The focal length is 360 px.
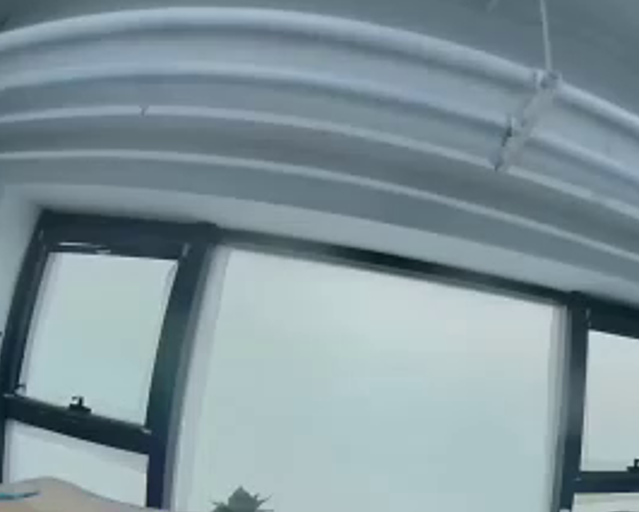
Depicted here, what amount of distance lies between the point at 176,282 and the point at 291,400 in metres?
0.674

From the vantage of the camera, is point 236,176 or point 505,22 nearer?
point 236,176

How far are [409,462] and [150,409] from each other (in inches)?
41.43

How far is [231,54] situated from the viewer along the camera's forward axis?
114.5 cm

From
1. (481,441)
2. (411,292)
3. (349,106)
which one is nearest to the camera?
(349,106)

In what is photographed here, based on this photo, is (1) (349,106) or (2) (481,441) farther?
(2) (481,441)

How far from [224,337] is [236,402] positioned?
0.890 feet

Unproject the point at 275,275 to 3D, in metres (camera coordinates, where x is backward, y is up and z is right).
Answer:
(-1.632, -0.079, -0.190)

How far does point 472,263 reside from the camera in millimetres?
1433

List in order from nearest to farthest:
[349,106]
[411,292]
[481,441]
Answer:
[349,106] < [481,441] < [411,292]

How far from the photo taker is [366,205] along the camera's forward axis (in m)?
1.339

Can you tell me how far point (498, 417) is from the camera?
1280 mm

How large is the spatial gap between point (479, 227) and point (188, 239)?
119.4cm

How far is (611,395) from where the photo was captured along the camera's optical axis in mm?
1212

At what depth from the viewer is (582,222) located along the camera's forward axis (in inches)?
49.50

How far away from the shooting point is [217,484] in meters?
1.325

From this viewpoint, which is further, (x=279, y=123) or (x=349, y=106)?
(x=279, y=123)

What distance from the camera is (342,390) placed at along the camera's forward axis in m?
1.408

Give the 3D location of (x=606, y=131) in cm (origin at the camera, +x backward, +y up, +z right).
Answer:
(-84.1, 41.8, 77.5)

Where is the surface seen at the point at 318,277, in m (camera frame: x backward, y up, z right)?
(-1.608, -0.091, -0.007)

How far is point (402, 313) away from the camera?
1505mm

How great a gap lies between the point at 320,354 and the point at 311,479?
0.507 m

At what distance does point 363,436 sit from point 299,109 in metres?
1.194
